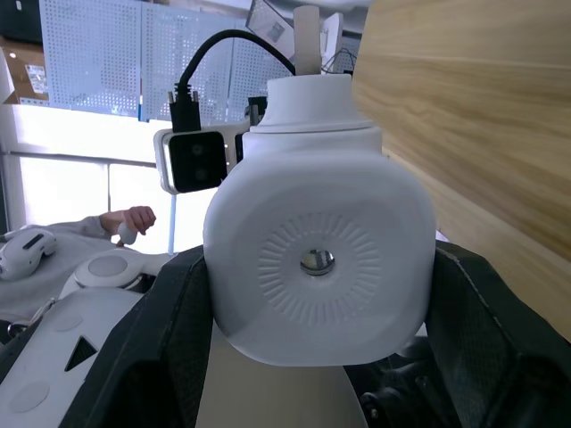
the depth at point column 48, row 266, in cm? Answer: About 88.7 cm.
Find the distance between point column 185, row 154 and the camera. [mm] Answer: About 248 mm.
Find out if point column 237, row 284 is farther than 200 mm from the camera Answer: No.
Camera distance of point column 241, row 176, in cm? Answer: About 8.1 cm.
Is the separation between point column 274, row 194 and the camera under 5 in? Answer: Yes.
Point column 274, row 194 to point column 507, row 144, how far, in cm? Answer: About 37.8 cm.
